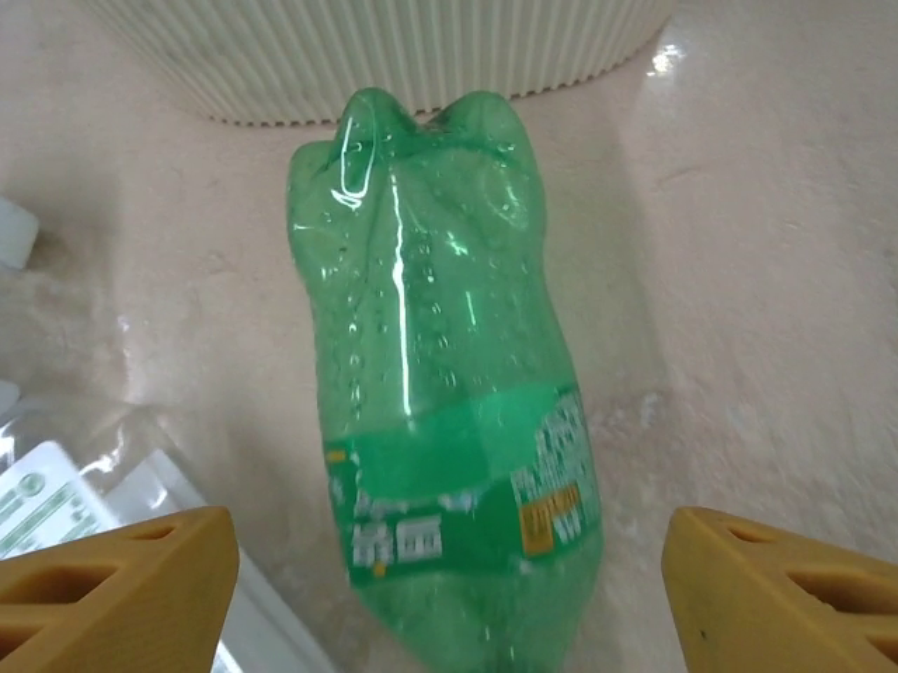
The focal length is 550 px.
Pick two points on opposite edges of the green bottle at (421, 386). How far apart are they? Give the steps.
Actual span ≈ 5.6 cm
Edge pixels: (317, 403), (571, 362)
Span in the image = sqrt((571 - 317)^2 + (403 - 362)^2) = 257 px
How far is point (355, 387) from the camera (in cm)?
11.2
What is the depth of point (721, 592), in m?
0.076
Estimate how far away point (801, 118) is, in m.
0.176
